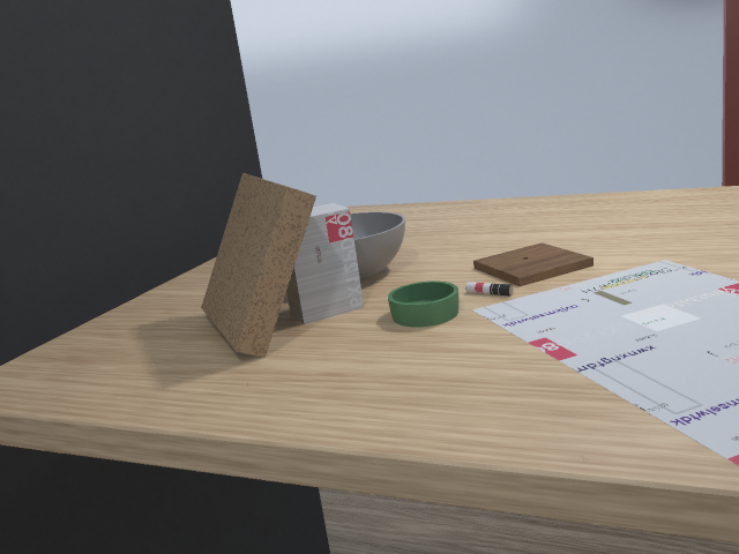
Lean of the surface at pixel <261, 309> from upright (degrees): 0°
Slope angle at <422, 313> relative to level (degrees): 86°
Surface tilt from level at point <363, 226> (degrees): 72°
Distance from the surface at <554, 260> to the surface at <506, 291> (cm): 8.9 centimetres
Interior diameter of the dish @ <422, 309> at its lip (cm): 5.5 centimetres
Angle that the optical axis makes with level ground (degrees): 17°
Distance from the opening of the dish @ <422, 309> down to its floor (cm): 1.6 centimetres
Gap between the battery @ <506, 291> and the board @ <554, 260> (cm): 2.0 centimetres
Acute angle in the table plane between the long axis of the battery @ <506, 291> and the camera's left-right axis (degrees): 33°
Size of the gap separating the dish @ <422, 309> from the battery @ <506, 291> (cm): 2.8 centimetres
